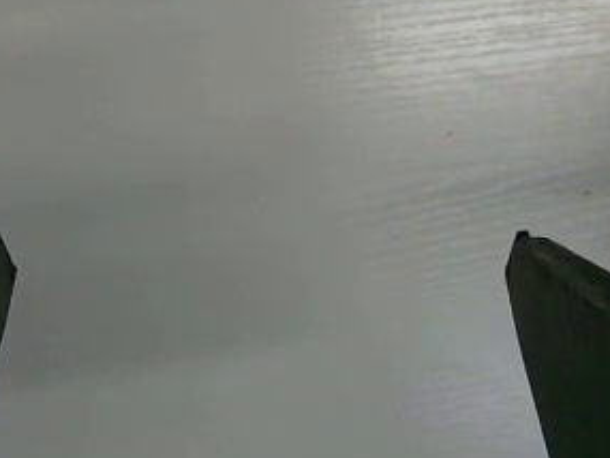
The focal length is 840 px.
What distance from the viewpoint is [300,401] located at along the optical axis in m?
0.354

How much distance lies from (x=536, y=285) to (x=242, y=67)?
0.213 meters

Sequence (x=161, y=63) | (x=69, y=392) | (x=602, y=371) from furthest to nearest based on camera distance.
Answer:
(x=69, y=392)
(x=161, y=63)
(x=602, y=371)

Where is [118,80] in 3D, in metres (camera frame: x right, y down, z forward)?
(-0.073, -0.059, 0.325)

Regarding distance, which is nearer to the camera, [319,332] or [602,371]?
[602,371]

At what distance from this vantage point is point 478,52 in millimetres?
329

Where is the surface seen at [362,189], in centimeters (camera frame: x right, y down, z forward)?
(2.3, -1.6, 33.8)

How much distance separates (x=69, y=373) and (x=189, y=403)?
50 millimetres

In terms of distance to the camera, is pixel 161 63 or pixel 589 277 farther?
pixel 161 63

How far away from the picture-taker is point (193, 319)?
1.132ft

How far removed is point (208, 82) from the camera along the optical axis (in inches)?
12.86

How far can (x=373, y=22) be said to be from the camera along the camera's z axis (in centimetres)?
32.5

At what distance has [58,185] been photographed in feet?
1.089

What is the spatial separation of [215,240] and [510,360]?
13.2cm

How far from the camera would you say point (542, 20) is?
1.076 feet

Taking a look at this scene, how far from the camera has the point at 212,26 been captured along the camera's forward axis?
1.058 feet

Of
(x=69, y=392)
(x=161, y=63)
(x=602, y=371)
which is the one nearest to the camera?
(x=602, y=371)

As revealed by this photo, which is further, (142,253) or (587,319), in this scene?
(142,253)

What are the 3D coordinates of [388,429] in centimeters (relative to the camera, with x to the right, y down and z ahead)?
(3.5, 8.2, 35.8)

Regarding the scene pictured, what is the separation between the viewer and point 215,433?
35.5 cm

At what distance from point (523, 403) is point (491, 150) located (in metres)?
0.107

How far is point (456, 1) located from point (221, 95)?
0.100 metres

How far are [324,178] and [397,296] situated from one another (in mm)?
57
